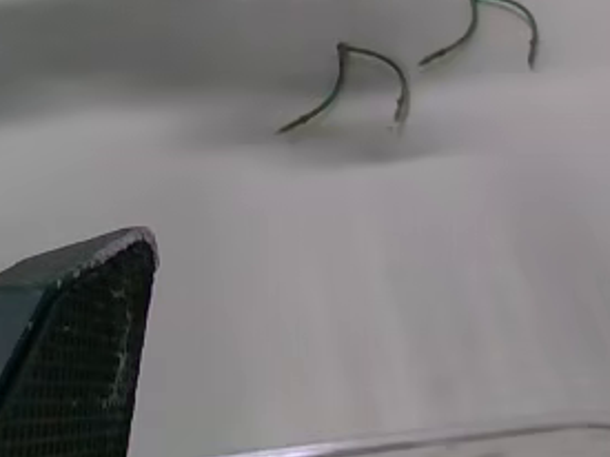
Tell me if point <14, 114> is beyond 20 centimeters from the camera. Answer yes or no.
yes

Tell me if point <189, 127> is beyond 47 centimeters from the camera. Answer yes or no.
no

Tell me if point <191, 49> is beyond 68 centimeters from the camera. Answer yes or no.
no

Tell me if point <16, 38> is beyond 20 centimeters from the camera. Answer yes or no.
yes

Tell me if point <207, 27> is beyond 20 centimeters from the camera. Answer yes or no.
yes

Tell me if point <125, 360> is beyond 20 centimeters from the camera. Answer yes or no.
no

